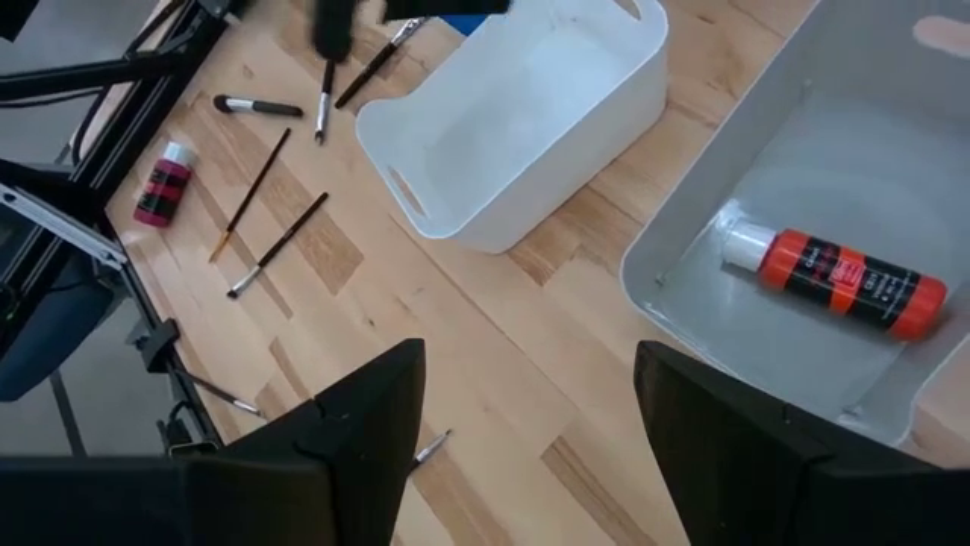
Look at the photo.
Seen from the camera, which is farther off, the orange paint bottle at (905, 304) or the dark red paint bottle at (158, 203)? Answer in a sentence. Seen from the camera, of the orange paint bottle at (905, 304) and the dark red paint bottle at (158, 203) the further one is the dark red paint bottle.
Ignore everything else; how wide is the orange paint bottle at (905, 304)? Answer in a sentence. The real width of the orange paint bottle at (905, 304) is roughly 3.1 cm.
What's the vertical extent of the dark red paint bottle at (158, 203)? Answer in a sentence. As it sits, the dark red paint bottle at (158, 203) is 3.0 cm tall.
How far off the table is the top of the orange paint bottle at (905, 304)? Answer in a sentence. The top of the orange paint bottle at (905, 304) is 3.5 cm above the table.
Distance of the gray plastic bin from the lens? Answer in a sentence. The gray plastic bin is at a depth of 29.3 cm.
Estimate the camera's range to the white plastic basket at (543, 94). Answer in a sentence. Relative to the camera, the white plastic basket at (543, 94) sits at a depth of 39.0 cm.
